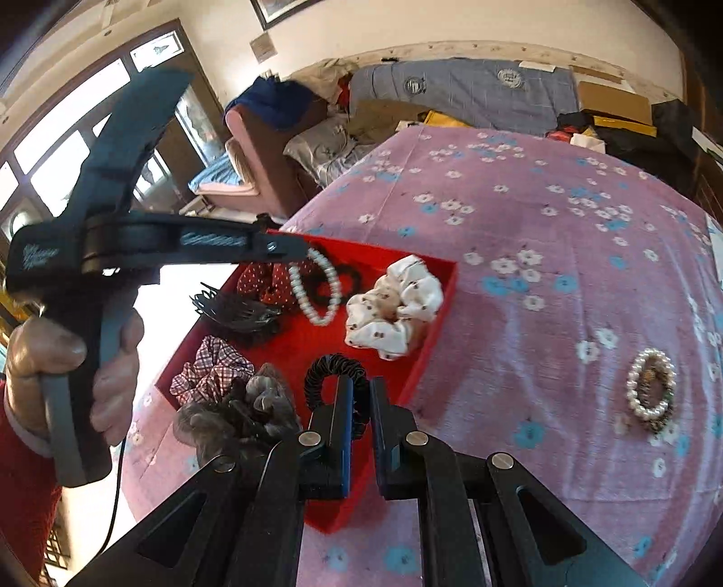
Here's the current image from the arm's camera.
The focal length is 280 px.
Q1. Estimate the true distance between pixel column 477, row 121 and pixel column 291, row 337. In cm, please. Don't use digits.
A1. One hundred forty-eight centimetres

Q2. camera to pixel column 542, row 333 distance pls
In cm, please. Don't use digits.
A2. Twenty centimetres

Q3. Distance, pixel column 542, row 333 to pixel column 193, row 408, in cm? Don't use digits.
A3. Twenty-nine centimetres

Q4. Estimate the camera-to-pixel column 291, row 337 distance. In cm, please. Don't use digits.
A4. Twenty-six centimetres

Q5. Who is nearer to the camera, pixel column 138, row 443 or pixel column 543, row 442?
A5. Pixel column 543, row 442

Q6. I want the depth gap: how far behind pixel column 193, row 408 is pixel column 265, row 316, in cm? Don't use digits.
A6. Nine centimetres

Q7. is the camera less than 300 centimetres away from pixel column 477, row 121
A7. Yes

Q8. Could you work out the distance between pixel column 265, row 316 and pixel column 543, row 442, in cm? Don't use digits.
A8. Twenty-six centimetres

